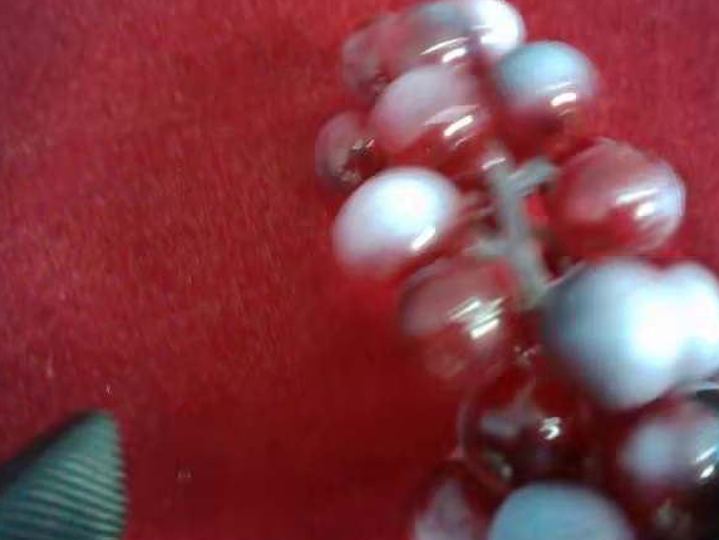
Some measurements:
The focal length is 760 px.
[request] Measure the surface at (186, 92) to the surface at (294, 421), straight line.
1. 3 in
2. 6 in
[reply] 1.
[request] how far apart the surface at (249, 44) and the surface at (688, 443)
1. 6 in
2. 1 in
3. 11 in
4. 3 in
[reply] 1.
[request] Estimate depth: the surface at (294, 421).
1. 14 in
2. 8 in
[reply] 2.
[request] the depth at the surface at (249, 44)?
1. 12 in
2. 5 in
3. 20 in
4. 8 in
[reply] 4.
